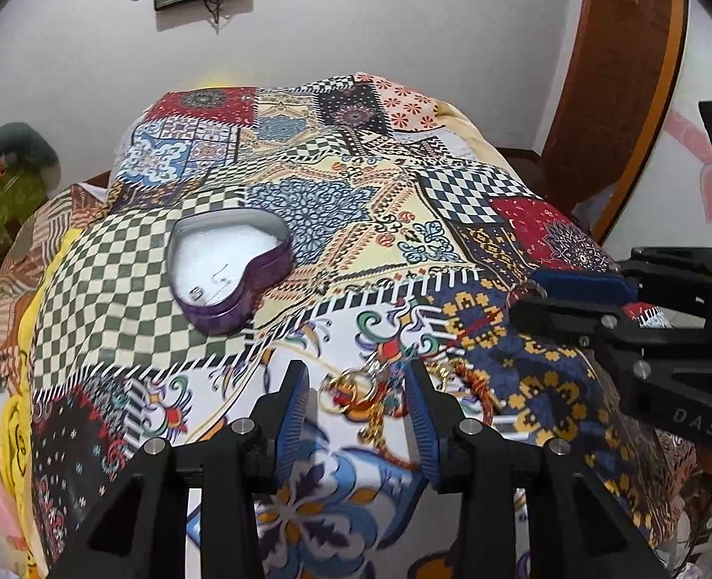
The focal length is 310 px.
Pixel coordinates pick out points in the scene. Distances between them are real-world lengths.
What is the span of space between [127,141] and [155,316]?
17.90 inches

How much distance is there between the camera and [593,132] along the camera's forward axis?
1224 mm

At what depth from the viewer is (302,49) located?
40.14 inches

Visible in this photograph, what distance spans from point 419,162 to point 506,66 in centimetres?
164.0

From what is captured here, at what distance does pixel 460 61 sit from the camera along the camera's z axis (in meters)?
1.22

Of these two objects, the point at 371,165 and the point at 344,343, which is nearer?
the point at 344,343

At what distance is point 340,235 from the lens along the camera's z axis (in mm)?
230

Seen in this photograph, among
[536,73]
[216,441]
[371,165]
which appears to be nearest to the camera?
[216,441]

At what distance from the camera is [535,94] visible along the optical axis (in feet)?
4.76

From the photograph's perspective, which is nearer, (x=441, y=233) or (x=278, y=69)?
(x=441, y=233)

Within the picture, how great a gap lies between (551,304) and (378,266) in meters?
0.11

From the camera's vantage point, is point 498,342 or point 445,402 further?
point 498,342

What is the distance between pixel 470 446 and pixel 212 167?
482mm

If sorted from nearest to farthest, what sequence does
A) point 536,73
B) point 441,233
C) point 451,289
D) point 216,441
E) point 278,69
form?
1. point 216,441
2. point 451,289
3. point 441,233
4. point 278,69
5. point 536,73

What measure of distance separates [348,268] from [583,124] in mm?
2044

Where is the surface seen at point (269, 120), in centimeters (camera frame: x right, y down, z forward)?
(-18.1, -35.1, 54.8)

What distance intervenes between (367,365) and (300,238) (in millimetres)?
146

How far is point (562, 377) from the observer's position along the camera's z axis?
0.13m

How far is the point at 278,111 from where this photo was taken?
0.58 metres

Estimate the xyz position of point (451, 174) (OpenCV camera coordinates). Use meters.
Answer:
(0.107, -0.129, 0.315)

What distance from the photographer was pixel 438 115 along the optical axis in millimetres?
602

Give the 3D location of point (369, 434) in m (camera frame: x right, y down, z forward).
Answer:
(0.006, 0.065, 0.125)

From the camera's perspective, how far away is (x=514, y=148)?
5.881ft
